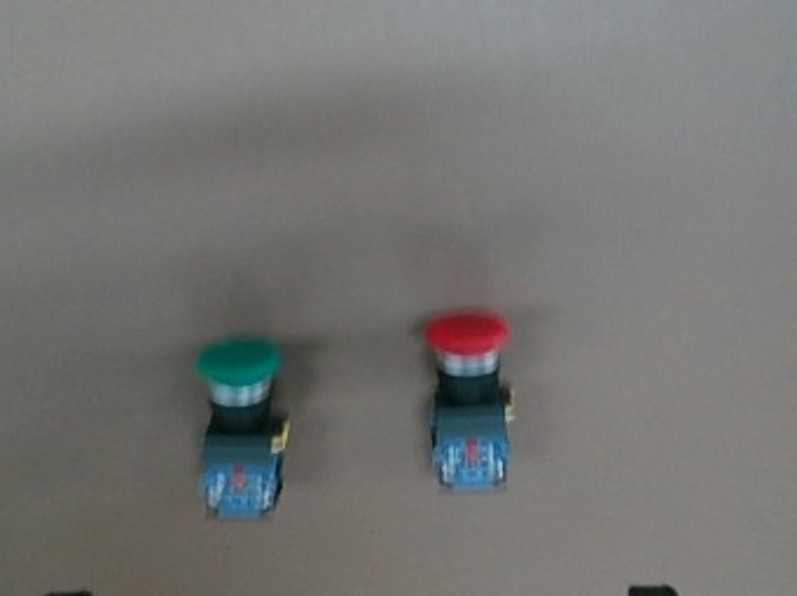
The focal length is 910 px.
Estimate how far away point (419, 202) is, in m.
0.421
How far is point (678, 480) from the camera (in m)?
0.460
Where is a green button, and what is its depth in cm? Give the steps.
Location: (237, 363)
Edge pixels: (199, 362), (281, 362)
Size in pixels = 281 - 199 = 82 px
Real size ≈ 3.8 cm
Distance = focal length · real size / size in pixels = 910 · 3.8 / 82 = 42.2 cm
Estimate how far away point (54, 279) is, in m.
0.427
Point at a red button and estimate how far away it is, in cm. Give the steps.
Location: (470, 330)
Edge pixels: (426, 334), (508, 334)
Size in pixels = 508 - 426 = 82 px
Real size ≈ 3.8 cm
Distance = focal length · real size / size in pixels = 910 · 3.8 / 82 = 42.2 cm
